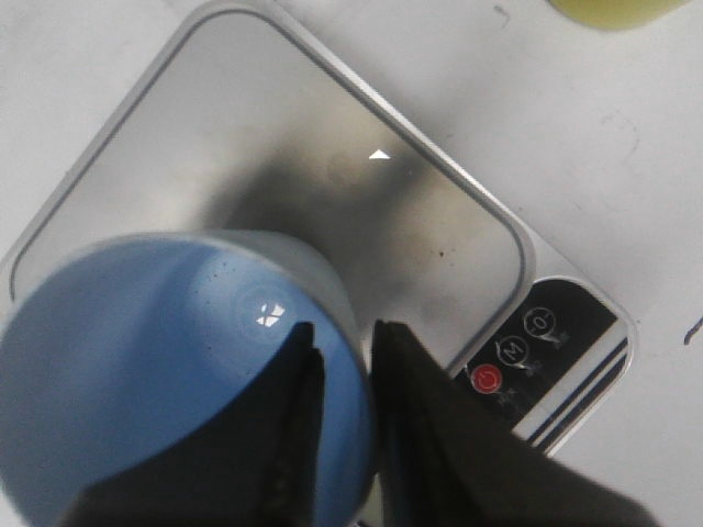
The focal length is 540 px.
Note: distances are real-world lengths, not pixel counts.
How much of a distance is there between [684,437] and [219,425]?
217 millimetres

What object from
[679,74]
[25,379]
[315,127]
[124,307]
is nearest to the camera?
[25,379]

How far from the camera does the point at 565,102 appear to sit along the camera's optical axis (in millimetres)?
207

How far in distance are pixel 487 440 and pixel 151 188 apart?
0.143 m

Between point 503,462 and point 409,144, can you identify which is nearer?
point 503,462

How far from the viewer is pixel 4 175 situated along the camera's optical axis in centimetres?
21.8

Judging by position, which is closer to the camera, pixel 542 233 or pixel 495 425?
pixel 495 425

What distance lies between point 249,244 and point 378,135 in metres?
0.055

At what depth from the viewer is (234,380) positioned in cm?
18.4

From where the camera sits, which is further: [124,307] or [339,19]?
[339,19]

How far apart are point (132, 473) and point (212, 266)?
0.125 metres

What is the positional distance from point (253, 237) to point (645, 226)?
151 millimetres

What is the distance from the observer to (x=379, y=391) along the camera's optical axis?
4.48 inches

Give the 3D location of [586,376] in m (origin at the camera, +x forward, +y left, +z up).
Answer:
(0.202, -0.087, -0.051)

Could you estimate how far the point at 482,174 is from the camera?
21.1cm

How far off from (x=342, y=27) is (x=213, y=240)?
0.104 m

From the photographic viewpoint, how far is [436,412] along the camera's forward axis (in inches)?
3.17

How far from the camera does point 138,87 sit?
0.576ft

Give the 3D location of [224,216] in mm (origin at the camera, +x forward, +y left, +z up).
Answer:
(180, 43, 7)

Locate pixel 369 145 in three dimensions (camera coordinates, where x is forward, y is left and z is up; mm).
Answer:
(176, -6, 31)

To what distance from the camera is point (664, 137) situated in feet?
0.680

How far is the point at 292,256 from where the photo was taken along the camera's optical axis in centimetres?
16.6

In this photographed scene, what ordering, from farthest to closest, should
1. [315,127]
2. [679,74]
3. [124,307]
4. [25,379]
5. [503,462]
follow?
[679,74] > [315,127] > [124,307] > [25,379] > [503,462]
